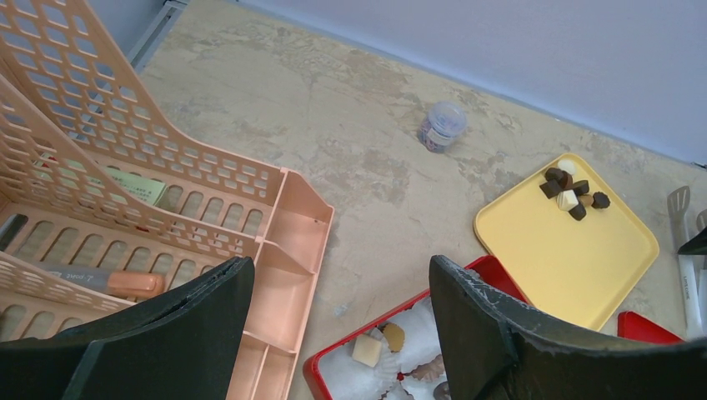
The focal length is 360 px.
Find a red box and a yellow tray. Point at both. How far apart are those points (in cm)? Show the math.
Red box: pixel (487, 266), depth ~ 43.2 cm
Yellow tray: pixel (575, 262), depth ~ 53.4 cm
Gap across the image ~ 17.1 cm
Depth gap = 53.4 - 43.2 = 10.2 cm
Straight-line distance = sqrt(gap across the image**2 + depth gap**2) = sqrt(17.1**2 + 10.2**2) = 19.9 cm
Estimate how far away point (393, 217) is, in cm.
48.2
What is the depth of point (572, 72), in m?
0.649
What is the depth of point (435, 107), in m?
0.534
